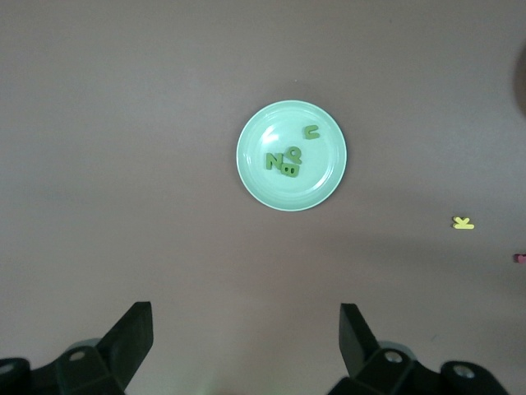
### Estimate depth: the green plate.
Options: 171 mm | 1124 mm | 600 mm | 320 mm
600 mm

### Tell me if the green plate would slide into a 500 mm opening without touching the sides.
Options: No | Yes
Yes

